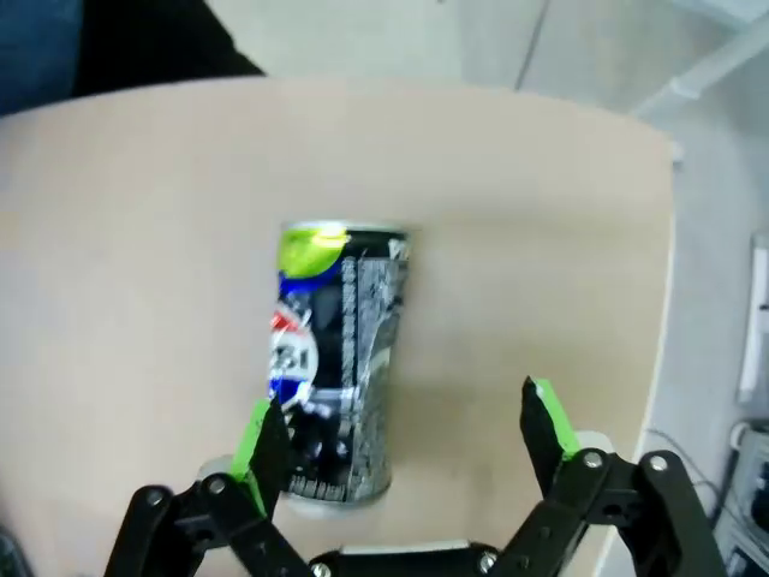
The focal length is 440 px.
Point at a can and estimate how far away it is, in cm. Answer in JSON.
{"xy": [343, 271], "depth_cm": 15.5}
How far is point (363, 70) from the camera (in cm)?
105.6
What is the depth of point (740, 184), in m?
0.947
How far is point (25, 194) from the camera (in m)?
0.223
